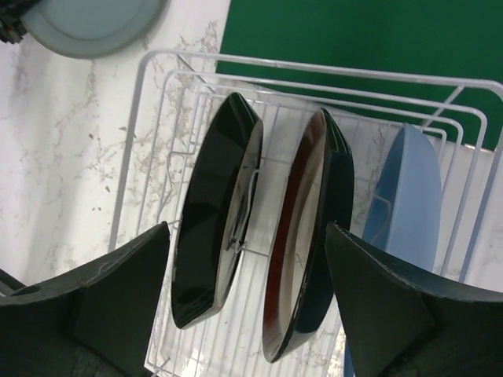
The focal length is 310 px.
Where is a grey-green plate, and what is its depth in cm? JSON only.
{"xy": [74, 27], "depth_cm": 43.7}
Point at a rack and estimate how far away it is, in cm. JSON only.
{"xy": [181, 90], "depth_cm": 40.9}
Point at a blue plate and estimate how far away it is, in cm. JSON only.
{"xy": [402, 225], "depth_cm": 15.2}
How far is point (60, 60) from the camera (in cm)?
47.8
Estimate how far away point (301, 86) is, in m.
0.319
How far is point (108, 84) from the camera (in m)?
0.449
